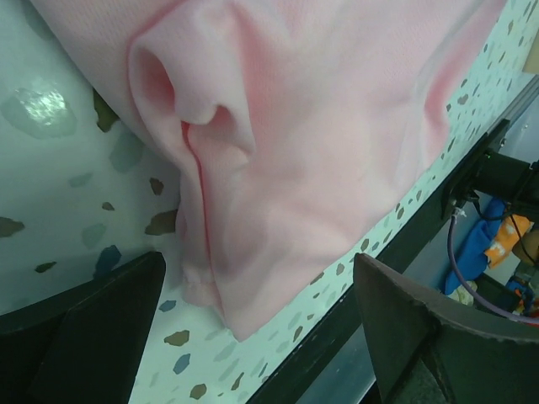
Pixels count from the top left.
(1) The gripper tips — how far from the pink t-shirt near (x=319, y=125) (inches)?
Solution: 2.7
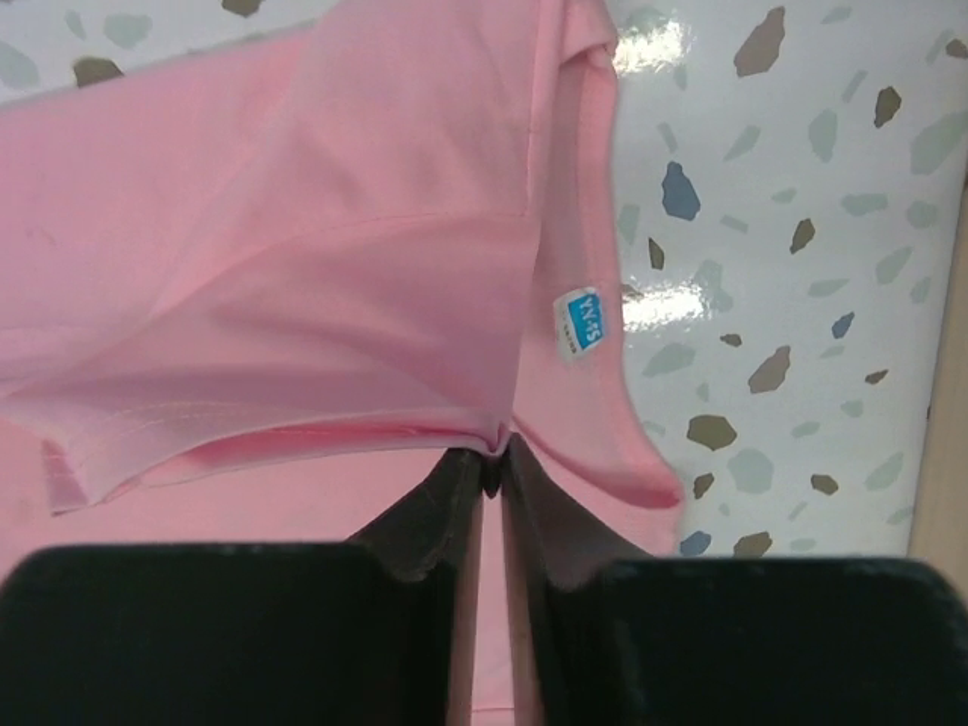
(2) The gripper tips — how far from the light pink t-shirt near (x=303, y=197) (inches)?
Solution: 4.7
